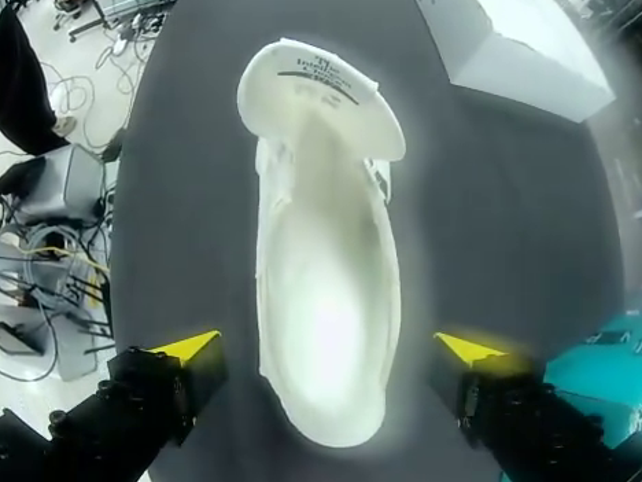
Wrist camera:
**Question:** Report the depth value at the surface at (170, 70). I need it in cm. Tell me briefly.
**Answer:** Measured from the camera, the surface at (170, 70) is 25.6 cm away.

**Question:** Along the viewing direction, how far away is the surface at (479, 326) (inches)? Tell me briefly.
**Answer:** The surface at (479, 326) is at a depth of 9.5 in.

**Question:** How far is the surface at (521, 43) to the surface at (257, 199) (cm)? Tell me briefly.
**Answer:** The surface at (257, 199) lies at a distance from the surface at (521, 43) of about 31.9 cm.

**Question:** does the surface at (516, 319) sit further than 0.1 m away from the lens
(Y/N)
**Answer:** Y

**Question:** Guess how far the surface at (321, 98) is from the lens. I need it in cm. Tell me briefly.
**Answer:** The surface at (321, 98) is at a depth of 10.9 cm.

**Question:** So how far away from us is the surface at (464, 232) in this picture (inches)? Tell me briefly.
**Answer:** The camera sees the surface at (464, 232) at a depth of 10.1 in.

